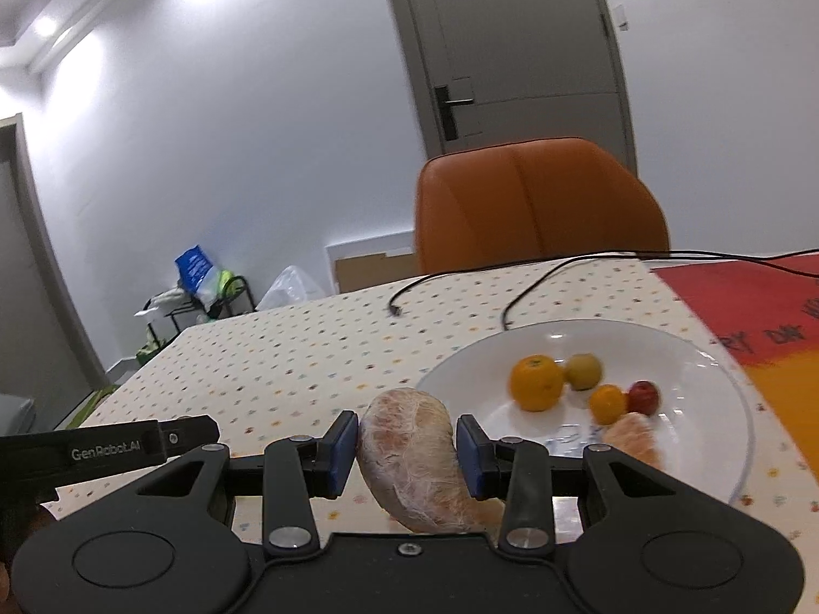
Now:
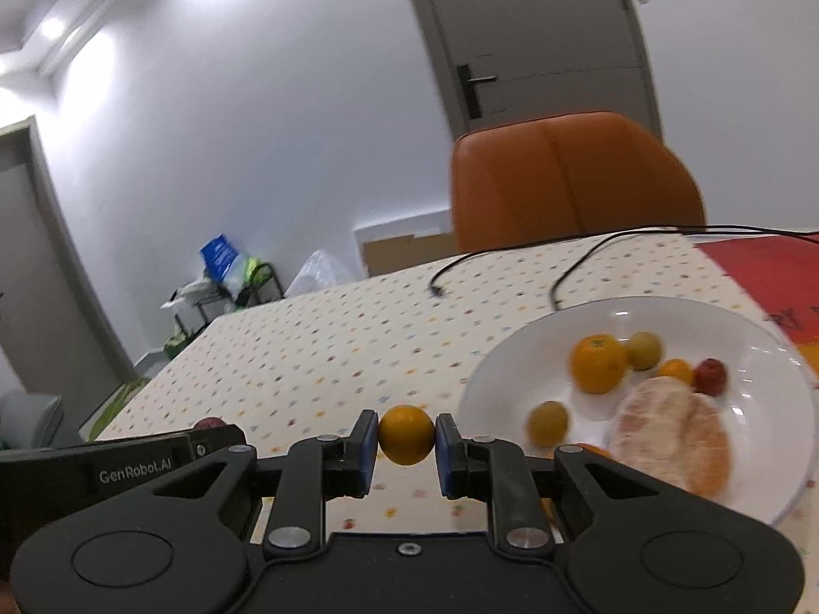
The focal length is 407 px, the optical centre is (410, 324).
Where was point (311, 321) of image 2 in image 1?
[274, 335]
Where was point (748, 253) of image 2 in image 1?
[704, 278]
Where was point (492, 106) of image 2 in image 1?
[469, 128]
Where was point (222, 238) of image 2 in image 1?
[197, 249]
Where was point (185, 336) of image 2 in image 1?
[157, 345]
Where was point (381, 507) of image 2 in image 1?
[326, 511]
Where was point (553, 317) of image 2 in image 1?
[496, 338]
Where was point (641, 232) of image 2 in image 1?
[599, 257]
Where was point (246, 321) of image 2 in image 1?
[214, 333]
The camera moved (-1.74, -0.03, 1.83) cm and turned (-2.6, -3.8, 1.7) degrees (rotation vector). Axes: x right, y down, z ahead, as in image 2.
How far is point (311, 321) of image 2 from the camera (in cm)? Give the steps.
Same point in image 1: (274, 335)
Lens distortion: small
With the camera's turn undone = (274, 335) rotated by (2.6, 3.8, -1.7) degrees = (304, 320)
Shift in x = 304 − 311 = -7 px, too small to triangulate
Depth ≈ 49.2 cm
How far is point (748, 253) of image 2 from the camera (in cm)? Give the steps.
Same point in image 1: (704, 278)
Lens distortion: too large to triangulate
Depth ≈ 34.0 cm
